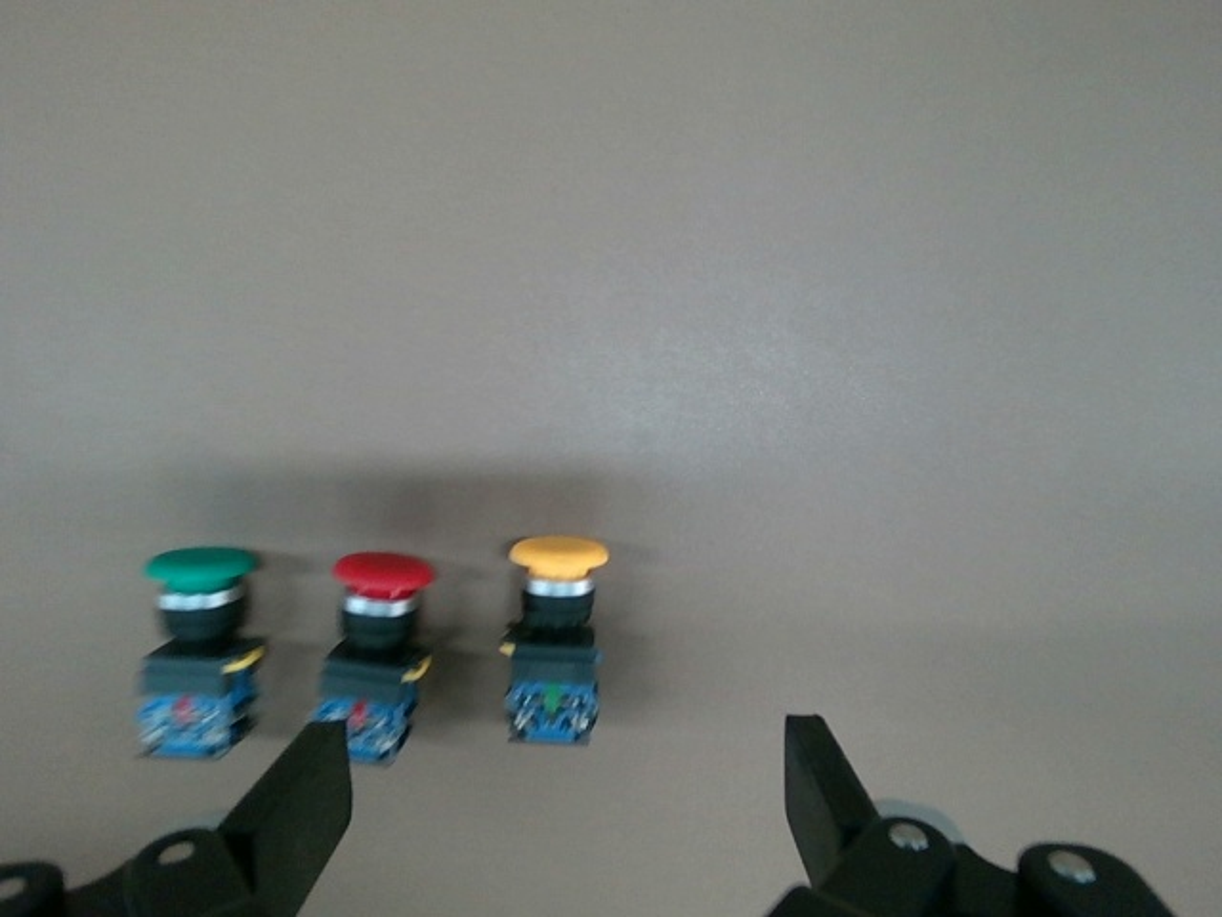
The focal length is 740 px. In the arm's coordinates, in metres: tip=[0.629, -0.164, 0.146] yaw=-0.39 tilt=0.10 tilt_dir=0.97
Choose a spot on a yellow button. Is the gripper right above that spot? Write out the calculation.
Yellow button: pixel (554, 642)
Going straight down, the gripper lands at: (578, 605)
Offset right in the image ≈ -0.009 m
Offset up in the image ≈ -0.015 m
Image right, in the arm's axes = (cos(yaw), sin(yaw)) = (cos(-0.39), sin(-0.39)) = (0.925, -0.380)
Image up, in the arm's axes = (-sin(yaw), cos(yaw)) = (0.380, 0.925)
Move = offset right × image right + offset up × image up = -0.009 × (0.925, -0.380) + (-0.015) × (0.380, 0.925) = (-0.014, -0.010) m
Goal = tip + move = (0.629, -0.164) + (-0.014, -0.010) = (0.615, -0.174) m
Length of the move = √((-0.014)² + (-0.010)²) = 0.017 m
Lined up (within 0.02 m)? 0.017 < 0.02, so yes
